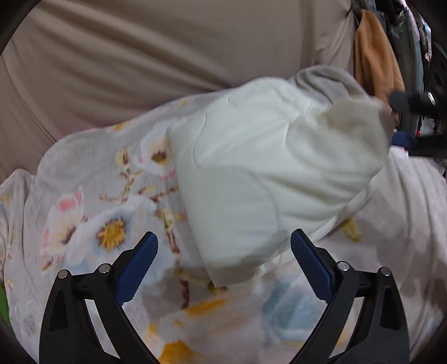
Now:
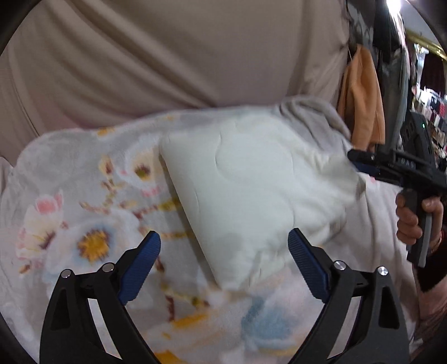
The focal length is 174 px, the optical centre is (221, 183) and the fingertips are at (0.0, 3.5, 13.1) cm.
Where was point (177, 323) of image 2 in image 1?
[191, 310]
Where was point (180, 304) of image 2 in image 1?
[195, 289]
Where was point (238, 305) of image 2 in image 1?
[259, 289]
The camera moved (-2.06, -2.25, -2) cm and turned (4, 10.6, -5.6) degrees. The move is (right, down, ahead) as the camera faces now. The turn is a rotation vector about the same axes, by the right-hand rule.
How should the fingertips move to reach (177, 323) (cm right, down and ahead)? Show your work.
Match in image 1: (191, 310)
Lens distortion: too large to triangulate
Depth by eye ≈ 15.2 cm
Right of the camera ≈ -5.3 cm
Down from the camera ≈ 16.6 cm
From the fingertips = (right, down, depth) - fingertips = (-5.3, 16.6, 15.2) - (0.0, 3.5, 13.1) = (-5.3, 13.1, 2.1) cm
Would closing now pinch that exact spot? no
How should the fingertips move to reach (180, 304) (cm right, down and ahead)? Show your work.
Match in image 1: (195, 289)
Lens distortion: too large to triangulate
Depth by eye ≈ 17.2 cm
Right of the camera ≈ -5.1 cm
Down from the camera ≈ 14.9 cm
From the fingertips = (right, down, depth) - fingertips = (-5.1, 14.9, 17.2) - (0.0, 3.5, 13.1) = (-5.1, 11.4, 4.1) cm
Would closing now pinch that exact spot? no
